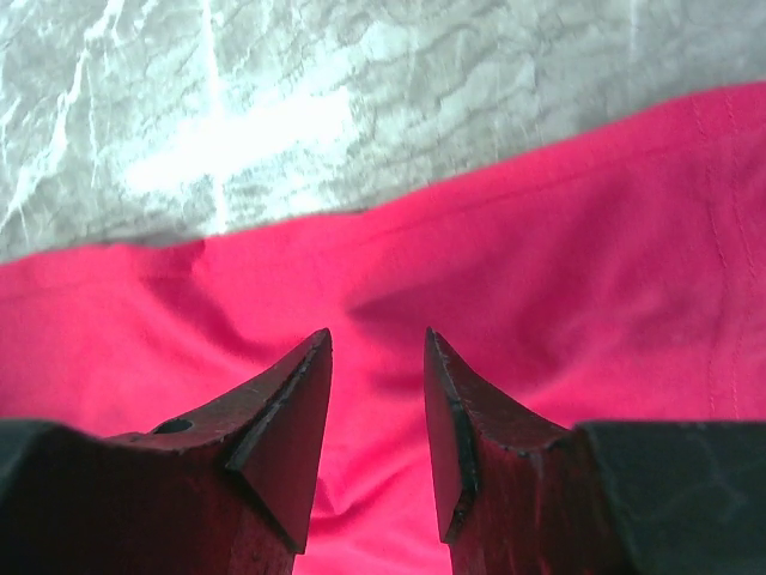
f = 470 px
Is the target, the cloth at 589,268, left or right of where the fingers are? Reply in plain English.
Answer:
With respect to the fingers, the cloth at 589,268 is located on the right.
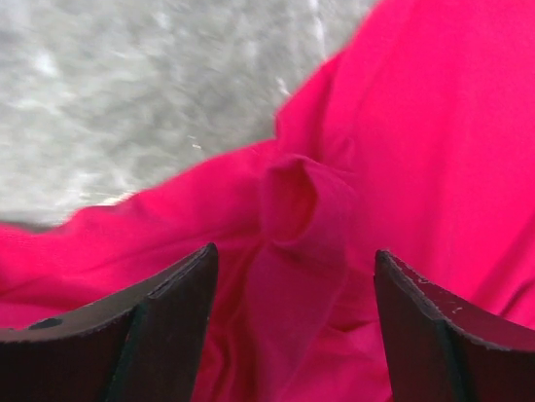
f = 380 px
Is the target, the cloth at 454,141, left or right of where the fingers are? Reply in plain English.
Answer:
With respect to the fingers, the cloth at 454,141 is located on the right.
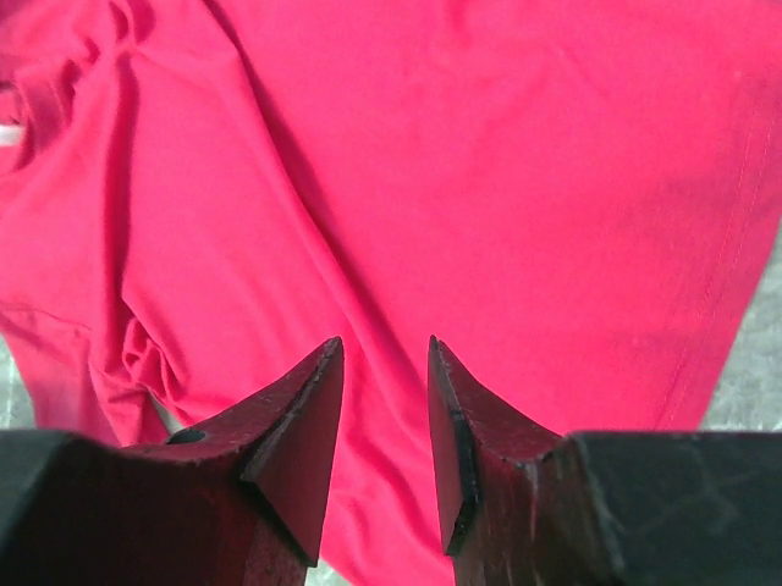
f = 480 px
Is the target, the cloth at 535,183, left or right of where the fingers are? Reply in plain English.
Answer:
With respect to the fingers, the cloth at 535,183 is located on the right.
